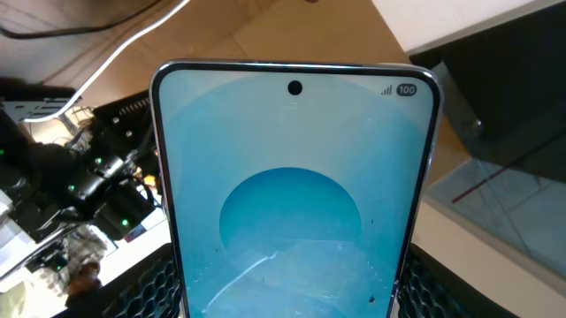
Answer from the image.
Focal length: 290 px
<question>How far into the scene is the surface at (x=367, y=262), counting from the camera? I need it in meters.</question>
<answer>0.086 m or so.</answer>
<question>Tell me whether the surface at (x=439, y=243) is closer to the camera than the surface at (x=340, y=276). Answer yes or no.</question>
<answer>No</answer>
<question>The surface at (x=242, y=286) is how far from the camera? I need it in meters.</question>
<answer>Depth: 0.090 m.</answer>
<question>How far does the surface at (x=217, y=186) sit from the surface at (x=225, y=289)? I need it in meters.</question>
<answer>About 0.036 m.</answer>
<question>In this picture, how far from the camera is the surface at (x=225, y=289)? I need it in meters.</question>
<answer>The depth is 0.091 m.</answer>
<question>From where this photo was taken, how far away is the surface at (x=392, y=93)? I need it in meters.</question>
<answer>Roughly 0.067 m from the viewpoint.</answer>
